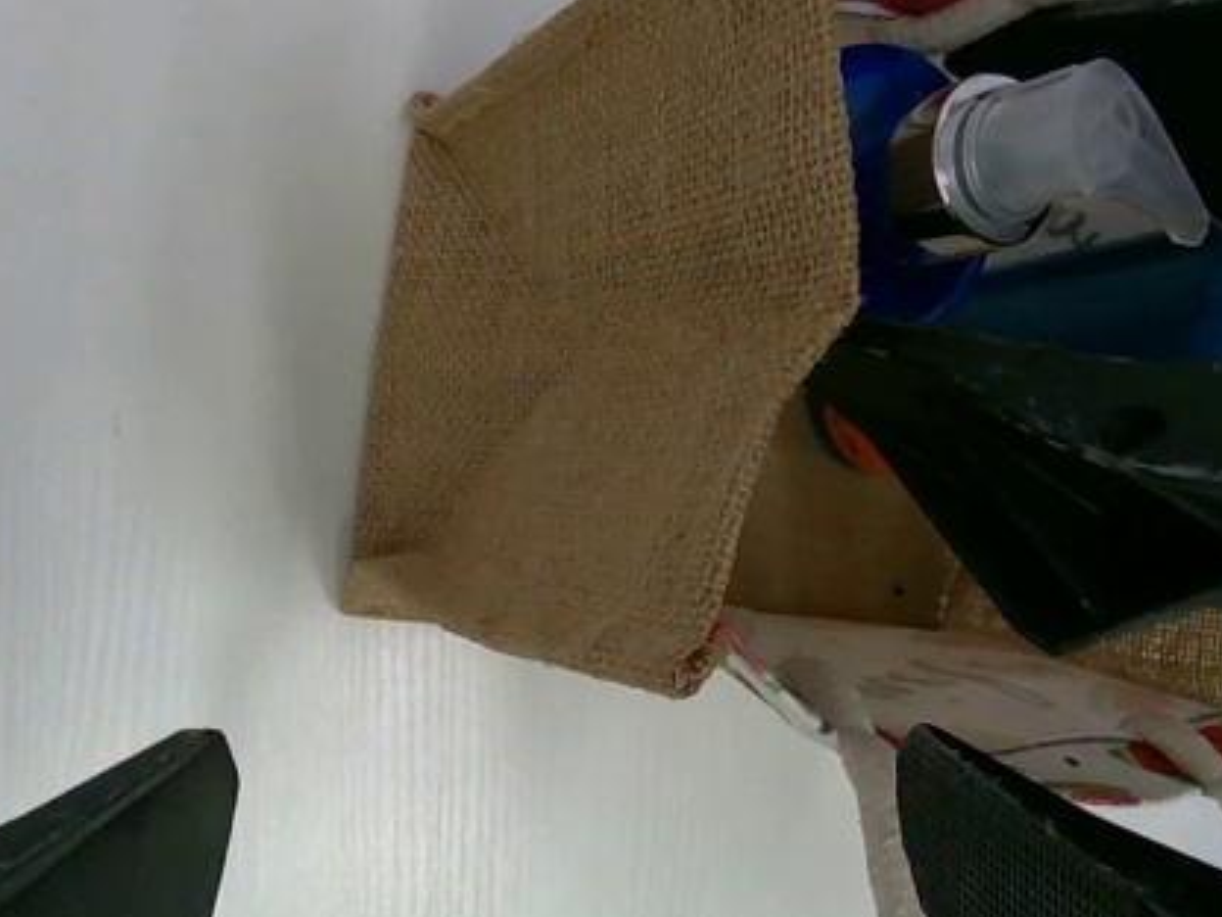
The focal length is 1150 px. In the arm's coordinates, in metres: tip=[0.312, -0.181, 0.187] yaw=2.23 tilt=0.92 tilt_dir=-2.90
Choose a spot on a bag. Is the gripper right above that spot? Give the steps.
Bag: at (591, 345)
Spot straight below the gripper: (252, 651)
Error right in the image ≈ 0.057 m
Error up in the image ≈ 0.071 m
Image right, in the arm's axes = (cos(yaw), sin(yaw)) = (cos(2.23), sin(2.23)) = (-0.612, 0.790)
Image up, in the arm's axes = (-sin(yaw), cos(yaw)) = (-0.790, -0.612)
Move = error right × image right + error up × image up = 0.057 × (-0.612, 0.790) + 0.071 × (-0.790, -0.612) = (-0.091, 0.002) m
Target = tip + move = (0.312, -0.181) + (-0.091, 0.002) = (0.221, -0.179) m
Length of the move = √((-0.091)² + 0.002²) = 0.091 m
Lined up (within 0.02 m)? 0.091 ≥ 0.02, so no
